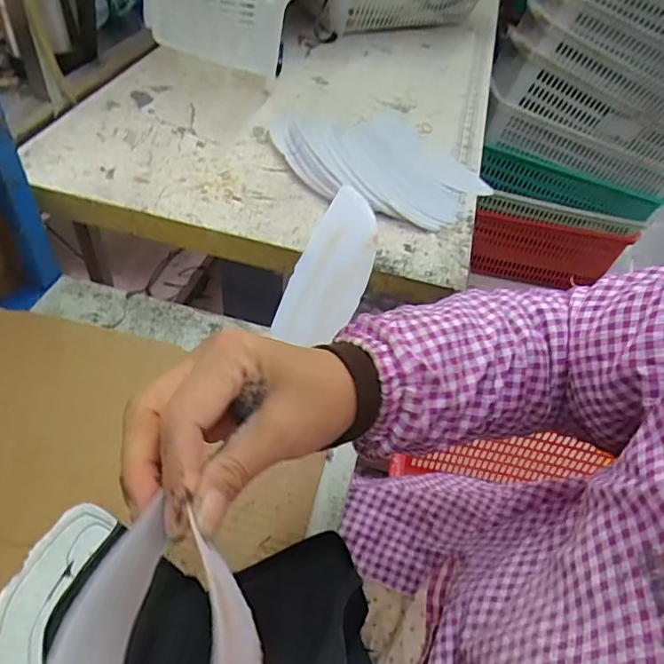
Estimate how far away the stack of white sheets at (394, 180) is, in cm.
68.2
